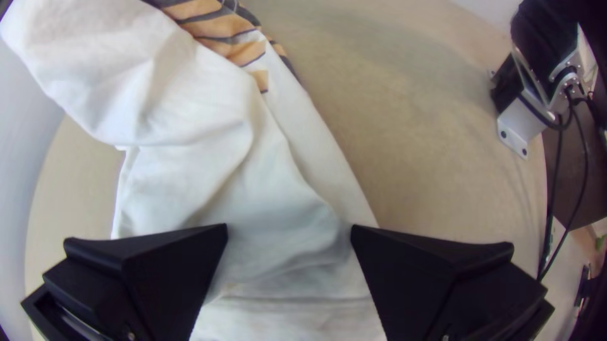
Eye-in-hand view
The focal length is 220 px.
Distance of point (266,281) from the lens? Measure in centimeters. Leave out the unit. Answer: 11.3
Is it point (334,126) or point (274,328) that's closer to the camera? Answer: point (274,328)
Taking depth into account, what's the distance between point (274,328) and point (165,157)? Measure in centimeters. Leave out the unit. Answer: 12.3
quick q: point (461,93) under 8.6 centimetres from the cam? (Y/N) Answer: N.
